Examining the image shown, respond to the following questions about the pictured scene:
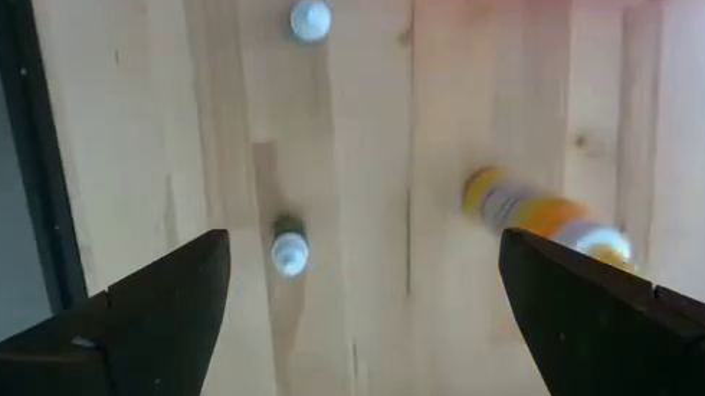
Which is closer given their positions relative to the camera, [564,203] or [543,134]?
[564,203]

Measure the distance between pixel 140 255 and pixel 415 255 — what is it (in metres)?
0.152

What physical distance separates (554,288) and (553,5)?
212mm

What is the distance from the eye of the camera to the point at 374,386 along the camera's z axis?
0.963ft

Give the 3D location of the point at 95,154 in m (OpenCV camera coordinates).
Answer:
(-0.130, -0.022, 0.230)

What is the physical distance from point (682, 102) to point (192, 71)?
10.94 inches

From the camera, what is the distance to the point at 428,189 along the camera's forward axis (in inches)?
10.42

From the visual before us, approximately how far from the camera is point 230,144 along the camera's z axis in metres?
0.240

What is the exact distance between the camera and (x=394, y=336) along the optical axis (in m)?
0.286

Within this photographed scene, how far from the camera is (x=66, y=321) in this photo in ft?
0.208

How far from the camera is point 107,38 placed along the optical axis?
0.713 feet

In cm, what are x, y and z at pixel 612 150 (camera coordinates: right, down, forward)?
(15.2, -2.8, 27.7)

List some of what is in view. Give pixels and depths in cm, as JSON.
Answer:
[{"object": "small white-capped bottle", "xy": [289, 252], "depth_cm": 22.7}, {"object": "orange bottle", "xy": [546, 218], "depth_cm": 20.3}]

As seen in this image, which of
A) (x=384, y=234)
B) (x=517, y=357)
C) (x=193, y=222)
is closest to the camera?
(x=193, y=222)

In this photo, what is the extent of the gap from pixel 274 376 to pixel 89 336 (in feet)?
0.779

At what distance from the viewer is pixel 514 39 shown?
0.820 ft

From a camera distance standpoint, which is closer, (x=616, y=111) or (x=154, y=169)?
(x=154, y=169)

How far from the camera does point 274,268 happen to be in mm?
262
